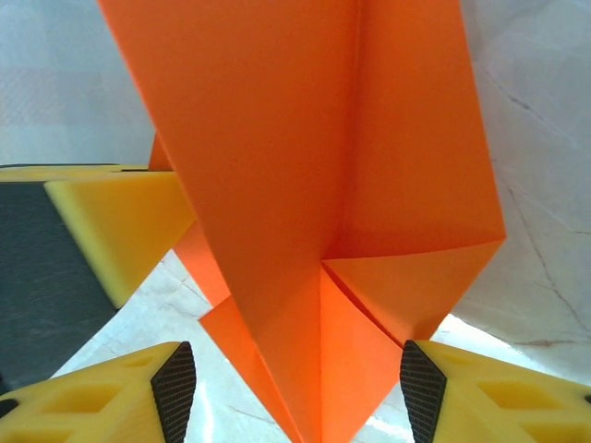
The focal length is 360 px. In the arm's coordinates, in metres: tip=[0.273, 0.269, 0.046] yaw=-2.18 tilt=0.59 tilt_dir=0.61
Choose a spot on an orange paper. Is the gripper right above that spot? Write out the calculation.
Orange paper: at (319, 125)
Where the gripper would land: (343, 312)
Error right in the image ~ -0.004 m
Error up in the image ~ 0.058 m
Image right, in the arm's axes = (cos(yaw), sin(yaw)) = (cos(-2.18), sin(-2.18)) = (-0.572, -0.820)
Image up, in the arm's axes = (-sin(yaw), cos(yaw)) = (0.820, -0.572)
Move = error right * image right + error up * image up = -0.004 * (-0.572, -0.820) + 0.058 * (0.820, -0.572) = (0.050, -0.030) m
Goal = tip + move = (0.273, 0.269) + (0.050, -0.030) = (0.323, 0.239) m
Length of the move = sqrt(0.050**2 + (-0.030)**2) = 0.058 m
Lined up (within 0.02 m)? 0.058 >= 0.02, so no
